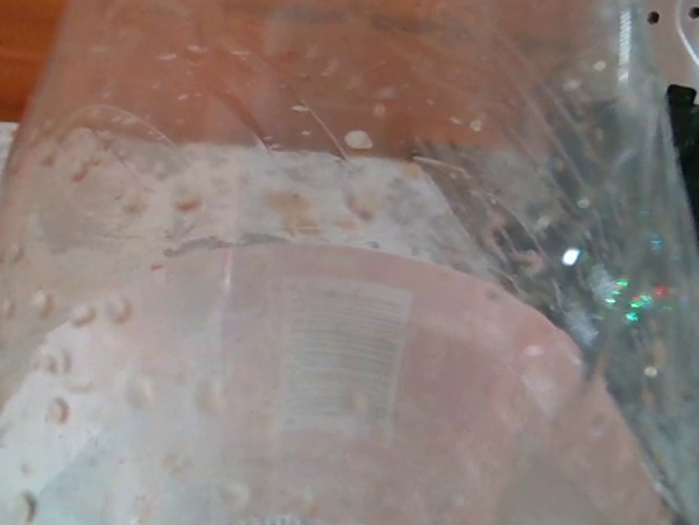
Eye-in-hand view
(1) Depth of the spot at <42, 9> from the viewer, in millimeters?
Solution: 572 mm
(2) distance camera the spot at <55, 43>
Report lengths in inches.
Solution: 22.9 in
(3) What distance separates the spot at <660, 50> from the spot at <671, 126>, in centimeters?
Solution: 3.9 cm
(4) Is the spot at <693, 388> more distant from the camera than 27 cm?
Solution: yes
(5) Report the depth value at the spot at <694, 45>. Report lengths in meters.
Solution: 0.326 m
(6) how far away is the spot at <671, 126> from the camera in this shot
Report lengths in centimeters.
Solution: 34.5 cm
